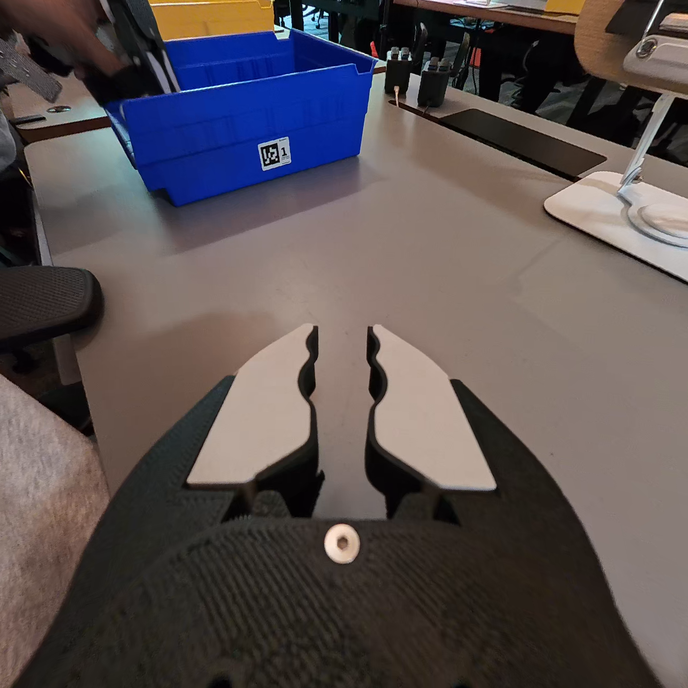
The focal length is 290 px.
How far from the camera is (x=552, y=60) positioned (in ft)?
4.17

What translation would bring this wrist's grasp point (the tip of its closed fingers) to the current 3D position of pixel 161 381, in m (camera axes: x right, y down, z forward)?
(-0.133, 0.034, 0.064)

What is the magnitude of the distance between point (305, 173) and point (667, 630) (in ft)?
1.61

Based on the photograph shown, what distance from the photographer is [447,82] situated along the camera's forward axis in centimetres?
51.8

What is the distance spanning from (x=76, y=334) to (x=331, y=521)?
0.921 ft

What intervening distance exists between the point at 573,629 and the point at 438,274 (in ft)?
0.88

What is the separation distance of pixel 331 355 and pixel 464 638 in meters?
0.19

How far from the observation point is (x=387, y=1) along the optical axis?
1.58 metres

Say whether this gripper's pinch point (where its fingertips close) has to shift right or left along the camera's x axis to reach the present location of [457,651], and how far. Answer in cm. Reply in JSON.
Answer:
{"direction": "right", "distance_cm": 1.6}

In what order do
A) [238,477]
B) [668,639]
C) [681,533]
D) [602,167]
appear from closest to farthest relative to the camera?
[238,477]
[668,639]
[681,533]
[602,167]

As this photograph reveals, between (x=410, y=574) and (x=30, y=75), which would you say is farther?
(x=30, y=75)

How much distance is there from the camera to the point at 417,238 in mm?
313

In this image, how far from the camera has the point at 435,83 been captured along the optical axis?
0.52 meters

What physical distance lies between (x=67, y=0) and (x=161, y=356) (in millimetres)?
325

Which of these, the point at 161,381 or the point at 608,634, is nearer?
the point at 608,634

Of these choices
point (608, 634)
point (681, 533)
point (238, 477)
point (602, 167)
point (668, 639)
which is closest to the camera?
point (608, 634)

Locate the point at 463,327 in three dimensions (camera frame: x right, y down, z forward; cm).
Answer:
(10.1, -1.4, 24.3)

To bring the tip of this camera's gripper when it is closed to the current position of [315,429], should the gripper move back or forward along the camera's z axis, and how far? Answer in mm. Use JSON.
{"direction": "back", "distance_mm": 68}

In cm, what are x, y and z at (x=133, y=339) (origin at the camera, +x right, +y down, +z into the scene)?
(-16.8, -0.3, 23.1)

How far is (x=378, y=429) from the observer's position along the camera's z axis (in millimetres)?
77

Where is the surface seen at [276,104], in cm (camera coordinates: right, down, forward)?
(-7.3, -25.9, 31.3)

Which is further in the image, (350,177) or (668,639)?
(350,177)

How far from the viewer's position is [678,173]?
405 millimetres

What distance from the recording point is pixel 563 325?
0.25 metres

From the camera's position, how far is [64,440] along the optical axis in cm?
19.6

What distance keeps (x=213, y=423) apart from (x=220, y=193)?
1.191 feet

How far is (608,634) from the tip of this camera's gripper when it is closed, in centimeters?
12.1
